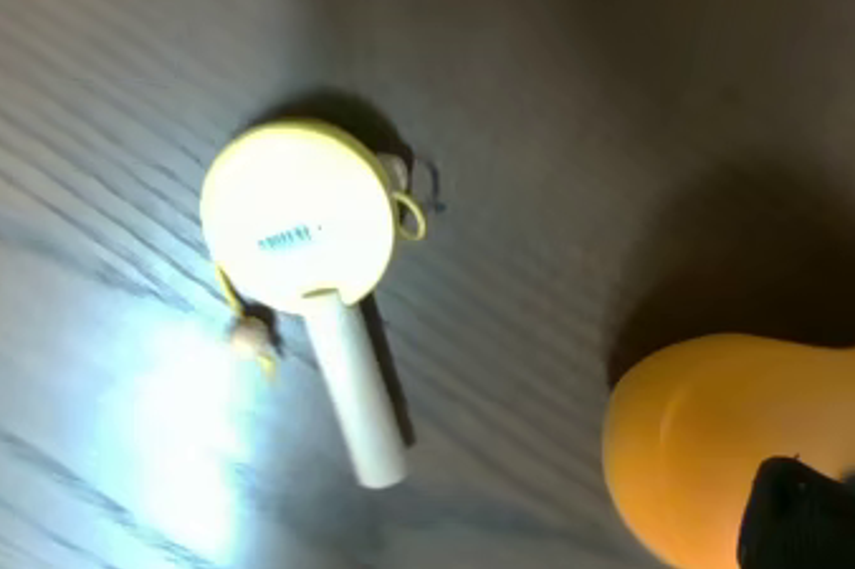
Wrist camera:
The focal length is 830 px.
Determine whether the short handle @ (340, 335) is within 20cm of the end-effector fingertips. Yes
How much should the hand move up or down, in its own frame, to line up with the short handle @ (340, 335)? Down: 5.2cm
